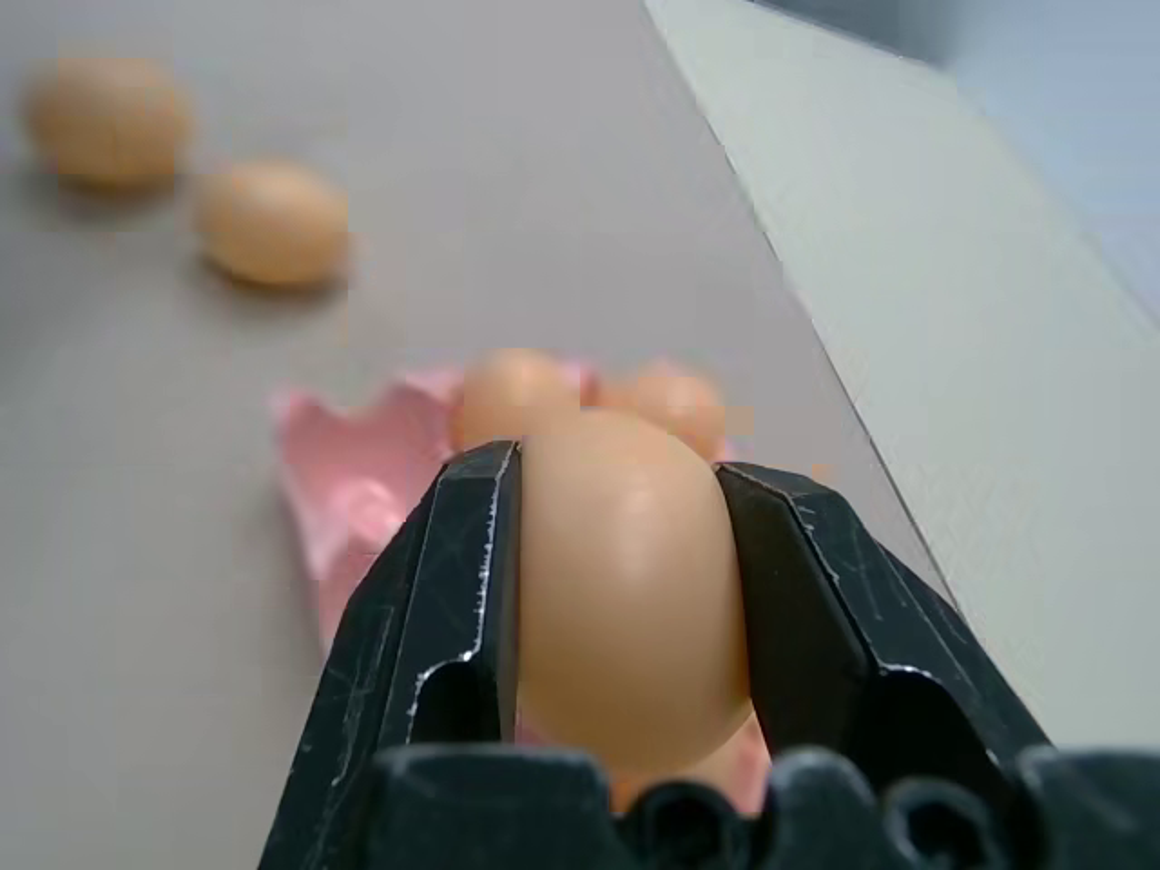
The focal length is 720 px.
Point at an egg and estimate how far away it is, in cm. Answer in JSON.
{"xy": [635, 678], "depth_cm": 7.9}
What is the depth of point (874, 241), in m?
0.46
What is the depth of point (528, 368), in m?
0.21
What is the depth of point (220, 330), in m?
0.23
